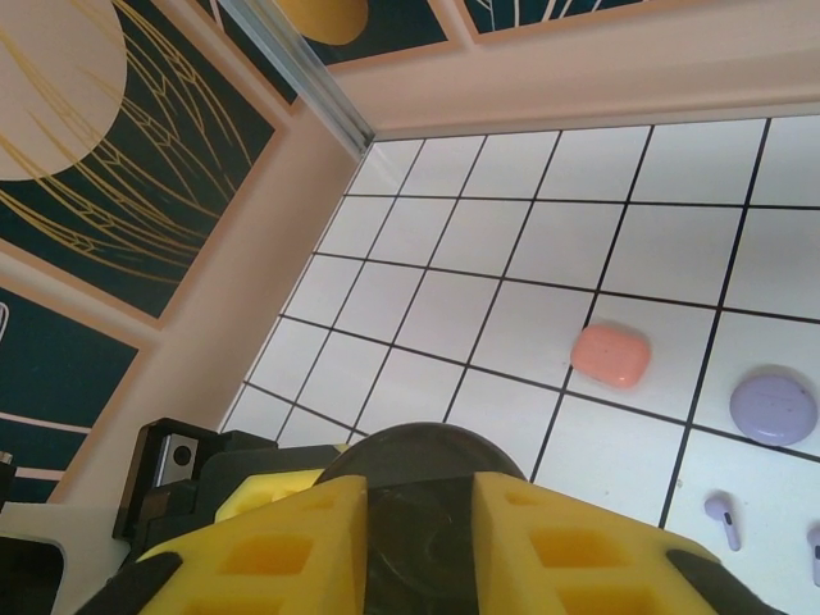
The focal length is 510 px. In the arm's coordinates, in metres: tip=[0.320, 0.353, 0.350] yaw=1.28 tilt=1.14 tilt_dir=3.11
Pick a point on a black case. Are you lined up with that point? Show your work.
Black case: pixel (423, 514)
Spot straight below the gripper: (420, 499)
Error right in the image: about 0.001 m
Error up in the image: about -0.002 m
Image right, in the arm's axes = (cos(yaw), sin(yaw)) = (cos(1.28), sin(1.28)) = (0.287, 0.958)
Image up, in the arm's axes = (-sin(yaw), cos(yaw)) = (-0.958, 0.287)
Move = error right * image right + error up * image up = 0.001 * (0.287, 0.958) + (-0.002) * (-0.958, 0.287) = (0.002, 0.000) m
Goal = tip + move = (0.320, 0.353) + (0.002, 0.000) = (0.322, 0.353) m
Distance to move = sqrt(0.002^2 + 0.000^2) = 0.002 m
Lined up (within 0.02 m)? 0.002 < 0.02, so yes
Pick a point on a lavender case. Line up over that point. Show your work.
Lavender case: pixel (771, 405)
Spot straight below the gripper: (420, 499)
Error right in the image: about 0.099 m
Error up in the image: about 0.117 m
Image right, in the arm's axes = (cos(yaw), sin(yaw)) = (cos(1.28), sin(1.28)) = (0.287, 0.958)
Image up, in the arm's axes = (-sin(yaw), cos(yaw)) = (-0.958, 0.287)
Move = error right * image right + error up * image up = 0.099 * (0.287, 0.958) + 0.117 * (-0.958, 0.287) = (-0.084, 0.128) m
Goal = tip + move = (0.320, 0.353) + (-0.084, 0.128) = (0.236, 0.481) m
Distance to move = sqrt((-0.084)^2 + 0.128^2) = 0.153 m
Lined up before the move (within 0.02 m)? 0.153 >= 0.02, so no
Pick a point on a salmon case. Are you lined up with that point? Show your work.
Salmon case: pixel (611, 355)
Spot straight below the gripper: (420, 499)
Error right in the image: about 0.008 m
Error up in the image: about 0.183 m
Image right, in the arm's axes = (cos(yaw), sin(yaw)) = (cos(1.28), sin(1.28)) = (0.287, 0.958)
Image up, in the arm's axes = (-sin(yaw), cos(yaw)) = (-0.958, 0.287)
Move = error right * image right + error up * image up = 0.008 * (0.287, 0.958) + 0.183 * (-0.958, 0.287) = (-0.173, 0.060) m
Goal = tip + move = (0.320, 0.353) + (-0.173, 0.060) = (0.147, 0.413) m
Distance to move = sqrt((-0.173)^2 + 0.060^2) = 0.183 m
Lined up (within 0.02 m)? 0.183 >= 0.02, so no
